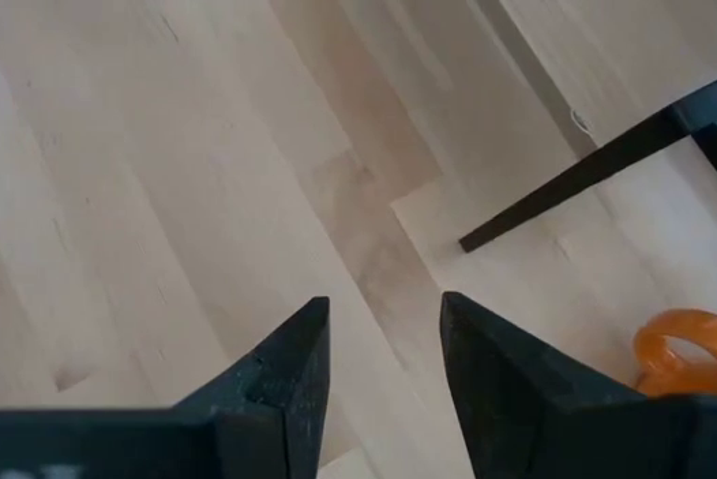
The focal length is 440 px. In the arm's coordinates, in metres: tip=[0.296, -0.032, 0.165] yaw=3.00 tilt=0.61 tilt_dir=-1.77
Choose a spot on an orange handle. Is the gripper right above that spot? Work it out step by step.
Orange handle: pixel (706, 343)
Spot straight below the gripper: (347, 345)
Gap right in the image ≈ 0.198 m
Gap up in the image ≈ 0.000 m
Image right, in the arm's axes = (cos(yaw), sin(yaw)) = (cos(3.00), sin(3.00)) = (-0.990, 0.141)
Image up, in the arm's axes = (-sin(yaw), cos(yaw)) = (-0.141, -0.990)
Move = gap right × image right + gap up × image up = 0.198 × (-0.990, 0.141) + 0.000 × (-0.141, -0.990) = (-0.196, 0.028) m
Target = tip + move = (0.296, -0.032) + (-0.196, 0.028) = (0.100, -0.004) m
Length of the move = √((-0.196)² + 0.028²) = 0.198 m
Lined up (within 0.02 m)? 0.198 ≥ 0.02, so no
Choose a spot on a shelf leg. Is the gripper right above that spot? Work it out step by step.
Shelf leg: pixel (588, 172)
Spot straight below the gripper: (347, 345)
Gap right in the image ≈ 0.087 m
Gap up in the image ≈ 0.062 m
Image right, in the arm's axes = (cos(yaw), sin(yaw)) = (cos(3.00), sin(3.00)) = (-0.990, 0.141)
Image up, in the arm's axes = (-sin(yaw), cos(yaw)) = (-0.141, -0.990)
Move = gap right × image right + gap up × image up = 0.087 × (-0.990, 0.141) + 0.062 × (-0.141, -0.990) = (-0.095, -0.049) m
Target = tip + move = (0.296, -0.032) + (-0.095, -0.049) = (0.201, -0.081) m
Length of the move = √((-0.095)² + (-0.049)²) = 0.107 m
Lined up (within 0.02 m)? 0.107 ≥ 0.02, so no
